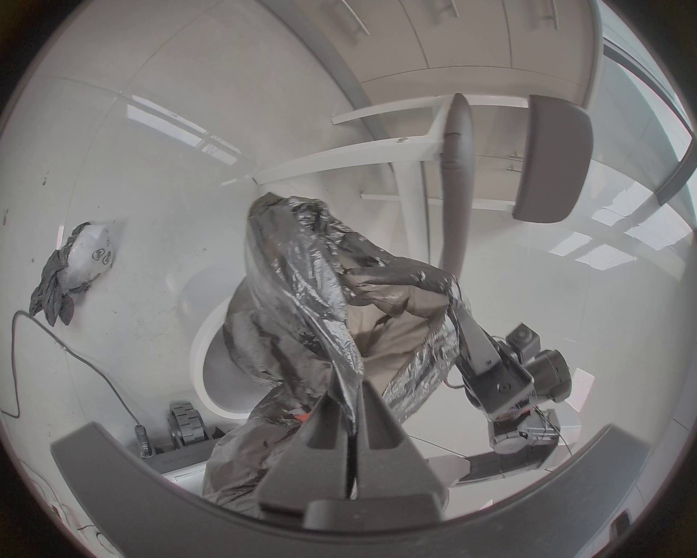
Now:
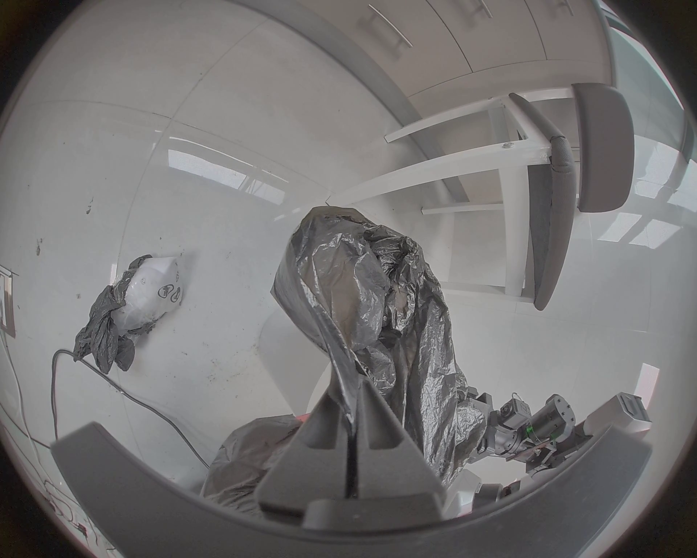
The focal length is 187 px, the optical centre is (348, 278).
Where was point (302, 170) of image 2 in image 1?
[232, 145]
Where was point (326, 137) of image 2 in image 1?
[264, 114]
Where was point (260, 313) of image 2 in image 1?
[180, 278]
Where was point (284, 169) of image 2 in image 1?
[214, 143]
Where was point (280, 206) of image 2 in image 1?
[205, 179]
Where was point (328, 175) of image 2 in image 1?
[259, 151]
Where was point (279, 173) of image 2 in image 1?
[209, 147]
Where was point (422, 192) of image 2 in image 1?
[364, 177]
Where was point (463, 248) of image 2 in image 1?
[402, 236]
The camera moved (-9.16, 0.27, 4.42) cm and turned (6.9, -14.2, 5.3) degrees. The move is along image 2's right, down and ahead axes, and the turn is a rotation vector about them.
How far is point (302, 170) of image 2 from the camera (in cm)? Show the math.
Same point in image 1: (232, 145)
Lens distortion: too large to triangulate
Depth by eye ≈ 36.8 cm
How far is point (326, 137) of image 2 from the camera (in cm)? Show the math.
Same point in image 1: (264, 114)
Lens distortion: too large to triangulate
Depth by eye ≈ 39.6 cm
